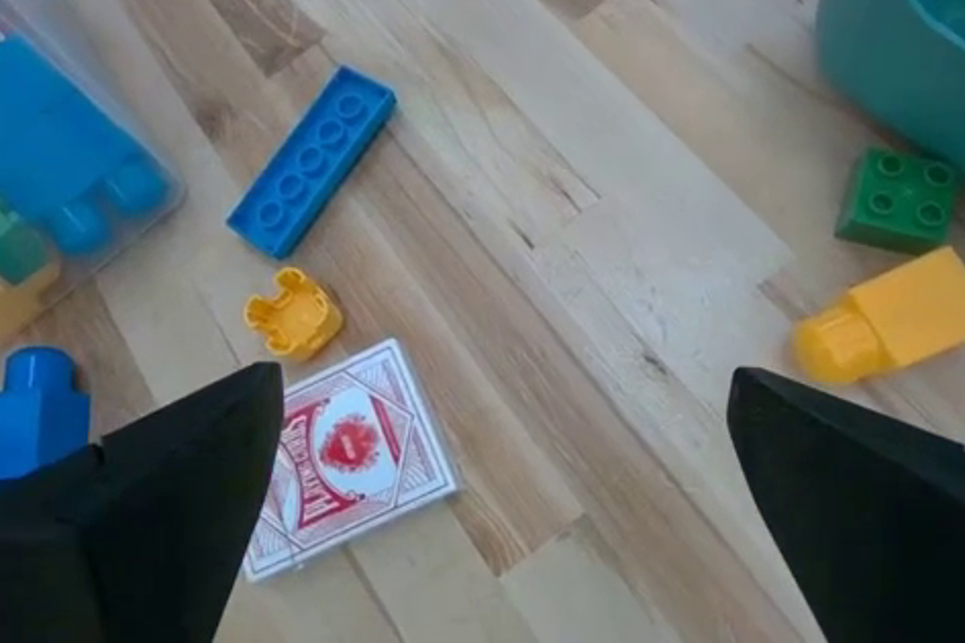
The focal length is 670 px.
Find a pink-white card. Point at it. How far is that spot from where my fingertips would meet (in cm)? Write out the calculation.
Where the fingertips would meet: pixel (511, 391), depth ≈ 10.9 cm
Pink-white card: pixel (362, 468), depth ≈ 26.3 cm
Forward = object depth - fingertip depth = 26.3 - 10.9 = 15.4 cm
Right of the fingertips ≈ -4.4 cm
Down from the fingertips ≈ 5.7 cm
Straight-line distance = √(forward² + right² + down²) = √(15.4² + (-4.4)² + 5.7²) = 17.0 cm
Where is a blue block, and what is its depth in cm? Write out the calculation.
Position in the image: (294, 186)
Edge pixels: (252, 244), (372, 81)
Apparent size = √((372 - 252)² + (244 - 81)²) = 202 px
Physical size ≈ 9.7 cm
Distance = focal length · physical size / apparent size = 670 · 9.7 / 202 = 32.2 cm
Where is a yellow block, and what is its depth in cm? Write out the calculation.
Position in the image: (921, 309)
Edge pixels: (873, 281), (911, 364)
Apparent size = √((911 - 873)² + (364 - 281)²) = 91 px
Physical size ≈ 3.1 cm
Distance = focal length · physical size / apparent size = 670 · 3.1 / 91 = 22.8 cm
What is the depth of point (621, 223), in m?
0.29
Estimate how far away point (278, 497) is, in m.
0.27
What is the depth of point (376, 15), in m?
0.34
